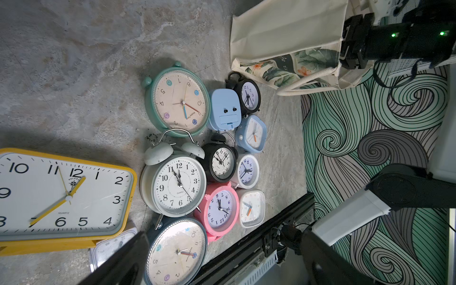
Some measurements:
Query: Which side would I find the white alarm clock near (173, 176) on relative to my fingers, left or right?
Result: left
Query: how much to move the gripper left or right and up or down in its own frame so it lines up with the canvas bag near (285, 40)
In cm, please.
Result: right by 12.5 cm; up by 12.0 cm
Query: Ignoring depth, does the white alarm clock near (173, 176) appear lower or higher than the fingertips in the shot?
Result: higher
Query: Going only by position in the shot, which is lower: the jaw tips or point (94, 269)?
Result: point (94, 269)
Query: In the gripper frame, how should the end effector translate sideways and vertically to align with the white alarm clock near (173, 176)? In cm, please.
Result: left by 9.2 cm; down by 8.7 cm
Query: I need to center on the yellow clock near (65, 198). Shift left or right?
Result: left
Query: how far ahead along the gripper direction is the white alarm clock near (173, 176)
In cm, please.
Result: approx. 16.9 cm
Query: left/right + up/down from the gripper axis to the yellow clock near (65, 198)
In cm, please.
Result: left by 20.4 cm; down by 6.0 cm
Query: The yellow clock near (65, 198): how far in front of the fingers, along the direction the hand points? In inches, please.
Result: approx. 3.6 in
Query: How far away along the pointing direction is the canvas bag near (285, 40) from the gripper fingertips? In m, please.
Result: approx. 0.319 m
